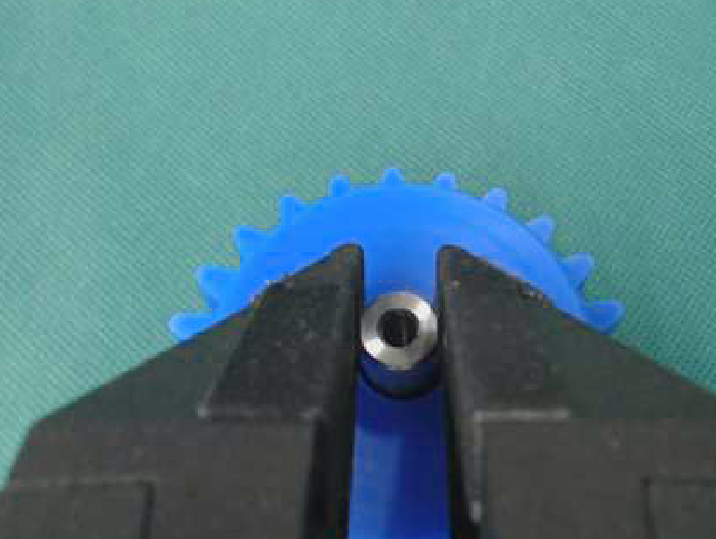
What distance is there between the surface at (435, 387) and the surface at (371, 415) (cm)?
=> 1.0 centimetres
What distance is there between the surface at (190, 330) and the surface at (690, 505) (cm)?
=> 11.4 centimetres
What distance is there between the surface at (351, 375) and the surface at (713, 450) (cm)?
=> 5.6 centimetres
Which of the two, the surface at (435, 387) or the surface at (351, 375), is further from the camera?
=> The surface at (435, 387)
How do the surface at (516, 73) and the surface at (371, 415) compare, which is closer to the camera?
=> The surface at (371, 415)
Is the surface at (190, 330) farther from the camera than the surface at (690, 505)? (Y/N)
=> Y
